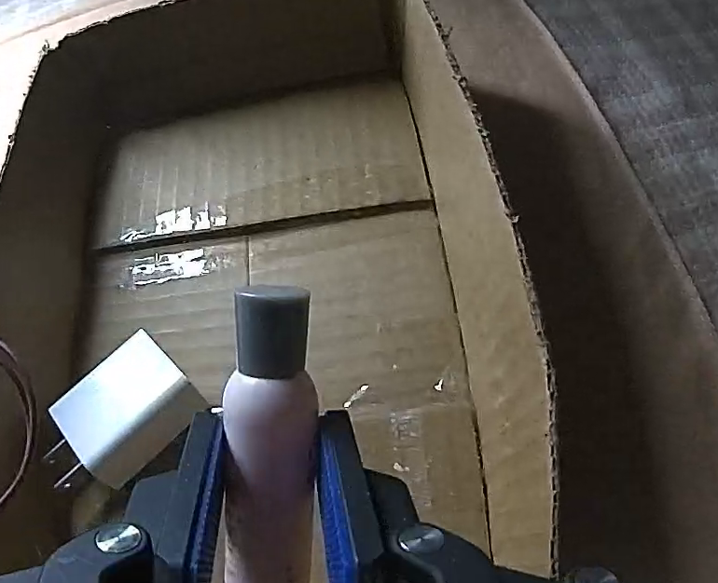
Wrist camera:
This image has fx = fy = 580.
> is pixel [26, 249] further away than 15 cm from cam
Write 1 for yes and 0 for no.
1
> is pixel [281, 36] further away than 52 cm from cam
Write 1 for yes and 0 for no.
0
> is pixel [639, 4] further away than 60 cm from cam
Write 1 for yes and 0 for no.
0
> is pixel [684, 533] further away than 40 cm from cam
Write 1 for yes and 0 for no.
0
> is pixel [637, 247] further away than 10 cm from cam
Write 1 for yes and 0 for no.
1
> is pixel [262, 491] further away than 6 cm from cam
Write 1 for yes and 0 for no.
1
